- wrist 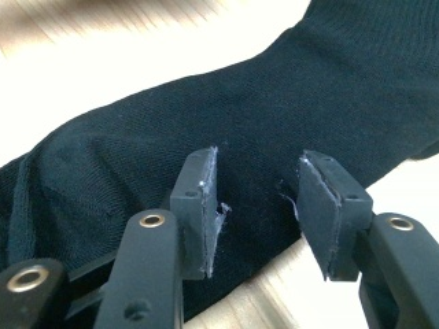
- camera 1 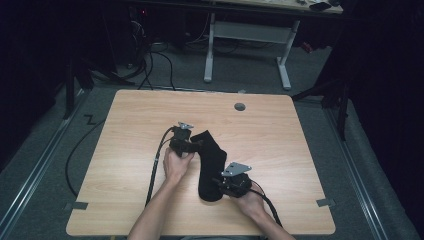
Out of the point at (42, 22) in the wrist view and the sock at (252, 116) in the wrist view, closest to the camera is the sock at (252, 116) in the wrist view.
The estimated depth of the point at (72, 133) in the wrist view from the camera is 10.8 cm.
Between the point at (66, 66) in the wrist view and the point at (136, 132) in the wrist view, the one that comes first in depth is the point at (136, 132) in the wrist view.
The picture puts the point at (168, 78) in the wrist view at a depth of 14.3 cm.
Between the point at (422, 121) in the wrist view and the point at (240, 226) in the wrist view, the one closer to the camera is the point at (240, 226) in the wrist view.
